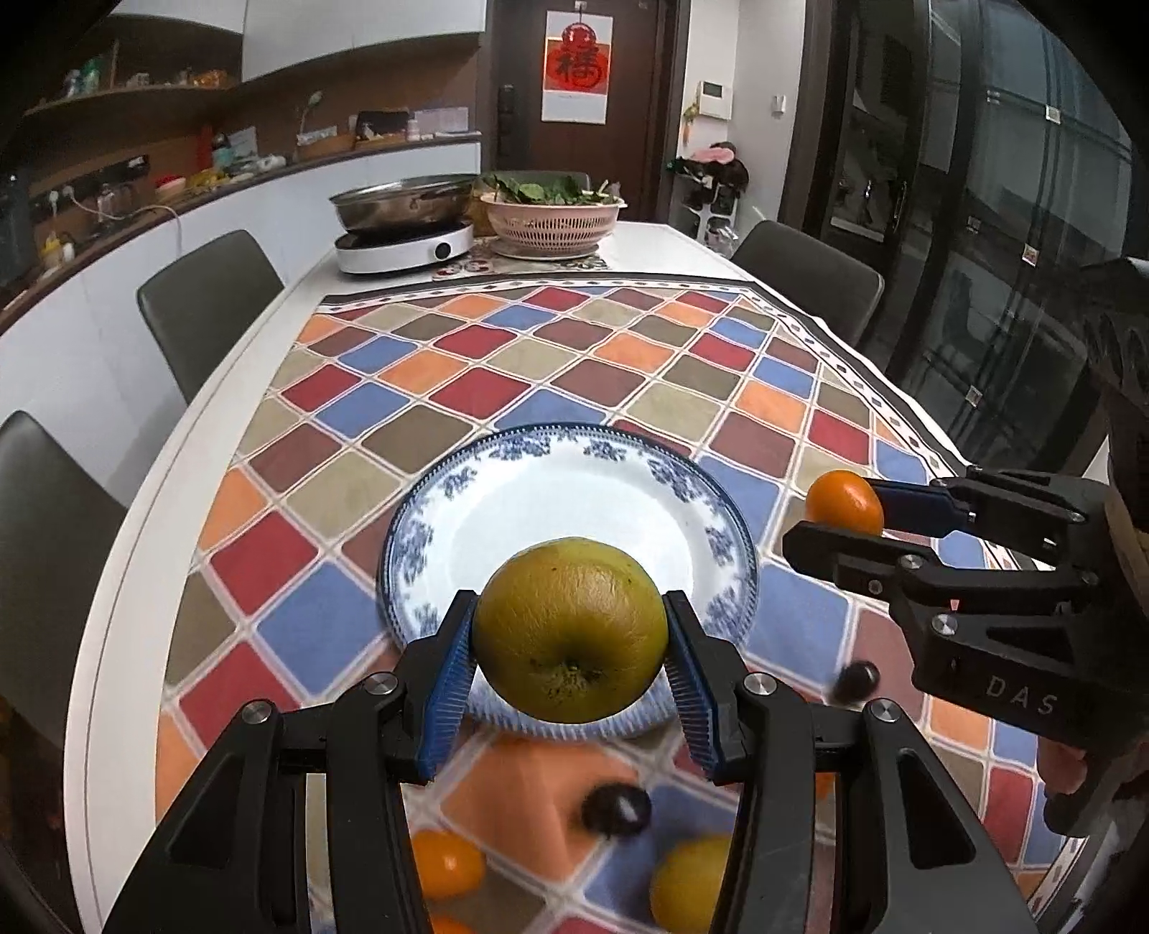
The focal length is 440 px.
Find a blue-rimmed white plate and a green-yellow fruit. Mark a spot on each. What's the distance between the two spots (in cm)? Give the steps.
Blue-rimmed white plate: pixel (512, 491), depth ≈ 28.8 cm
Green-yellow fruit: pixel (568, 630), depth ≈ 8.6 cm
Difference across the image ≈ 4.6 cm
Depth difference = 28.8 - 8.6 = 20.2 cm
Distance = √(difference across the image² + depth difference²) = √(4.6² + 20.2²) = 20.7 cm
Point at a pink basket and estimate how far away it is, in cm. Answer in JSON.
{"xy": [540, 228], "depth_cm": 60.1}
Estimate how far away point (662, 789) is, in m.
0.17
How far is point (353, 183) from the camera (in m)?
1.31
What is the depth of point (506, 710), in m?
0.18
